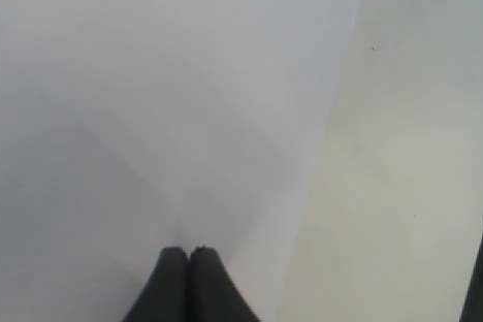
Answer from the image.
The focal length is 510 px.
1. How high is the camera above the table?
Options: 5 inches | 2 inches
5 inches
